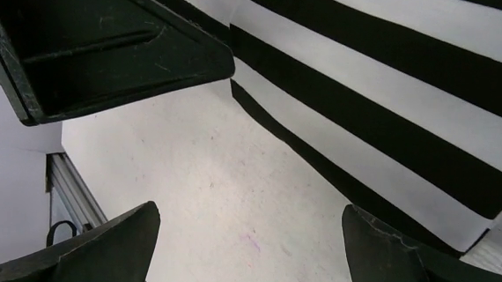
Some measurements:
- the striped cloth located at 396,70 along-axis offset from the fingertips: 0.086 m
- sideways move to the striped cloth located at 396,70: Right: 0.080 m
